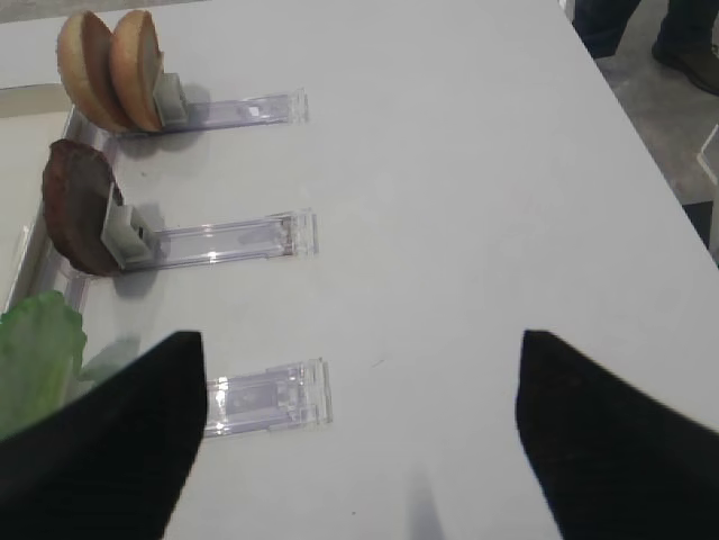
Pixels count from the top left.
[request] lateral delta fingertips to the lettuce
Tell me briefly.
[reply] 15.2 centimeters left to line up with the lettuce.
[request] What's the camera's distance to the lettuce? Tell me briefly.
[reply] About 25.9 centimeters from the camera.
